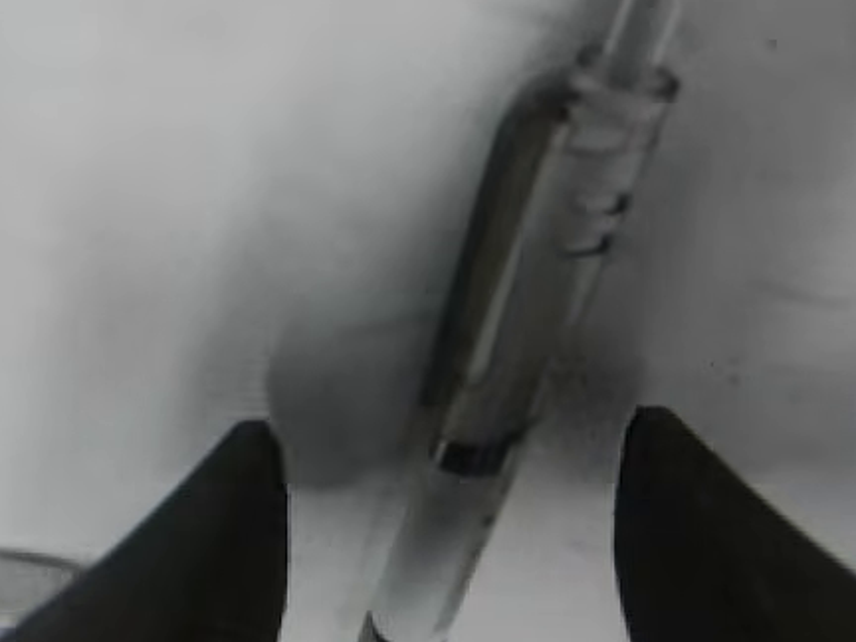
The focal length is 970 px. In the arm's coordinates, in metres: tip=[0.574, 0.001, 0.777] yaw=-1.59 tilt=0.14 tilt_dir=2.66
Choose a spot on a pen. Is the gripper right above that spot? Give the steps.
Pen: at (510, 387)
Spot straight below the gripper: (455, 467)
Gap right in the image ≈ 0.006 m
Gap up in the image ≈ 0.013 m
Image right, in the arm's axes = (cos(yaw), sin(yaw)) = (cos(-1.59), sin(-1.59)) = (-0.019, -1.000)
Image up, in the arm's axes = (-sin(yaw), cos(yaw)) = (1.000, -0.019)
Move = gap right × image right + gap up × image up = 0.006 × (-0.019, -1.000) + 0.013 × (1.000, -0.019) = (0.013, -0.006) m
Goal = tip + move = (0.574, 0.001) + (0.013, -0.006) = (0.587, -0.005) m
Length of the move = √(0.013² + (-0.006)²) = 0.014 m
Lined up (within 0.02 m)? 0.014 < 0.02, so yes
